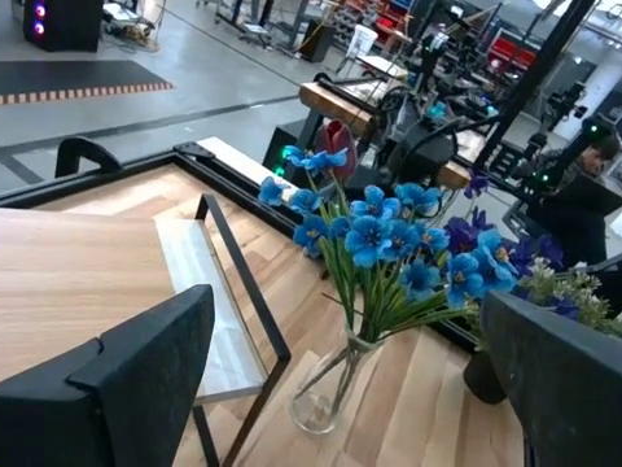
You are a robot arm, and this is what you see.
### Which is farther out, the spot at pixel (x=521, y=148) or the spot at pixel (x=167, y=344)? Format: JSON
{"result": "spot at pixel (x=521, y=148)"}

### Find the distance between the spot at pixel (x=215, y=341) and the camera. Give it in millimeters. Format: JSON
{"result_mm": 319}

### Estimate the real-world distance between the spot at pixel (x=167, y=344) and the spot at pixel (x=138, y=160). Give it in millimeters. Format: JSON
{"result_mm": 706}

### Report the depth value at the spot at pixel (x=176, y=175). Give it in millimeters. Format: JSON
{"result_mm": 762}

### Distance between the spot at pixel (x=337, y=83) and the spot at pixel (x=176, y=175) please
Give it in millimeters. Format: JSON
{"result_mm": 1330}

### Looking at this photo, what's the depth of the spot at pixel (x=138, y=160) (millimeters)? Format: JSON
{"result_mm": 718}

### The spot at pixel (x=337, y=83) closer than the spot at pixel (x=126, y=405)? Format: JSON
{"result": false}

